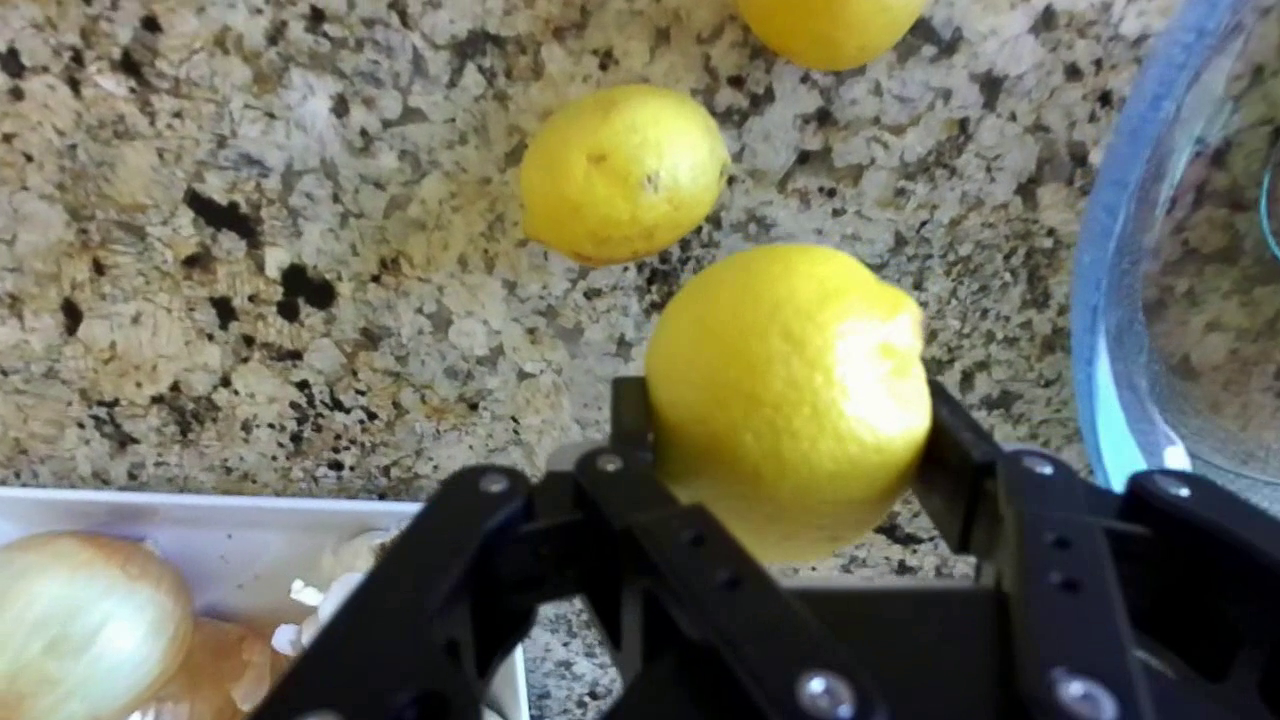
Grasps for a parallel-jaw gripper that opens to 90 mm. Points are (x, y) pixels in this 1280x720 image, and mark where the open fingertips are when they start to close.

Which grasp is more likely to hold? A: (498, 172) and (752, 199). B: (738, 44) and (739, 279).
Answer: A

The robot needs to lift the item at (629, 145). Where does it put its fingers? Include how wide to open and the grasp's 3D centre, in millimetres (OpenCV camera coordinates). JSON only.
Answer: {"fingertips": [[506, 115], [738, 223]], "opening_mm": 85, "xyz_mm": [-7, -64, 245]}

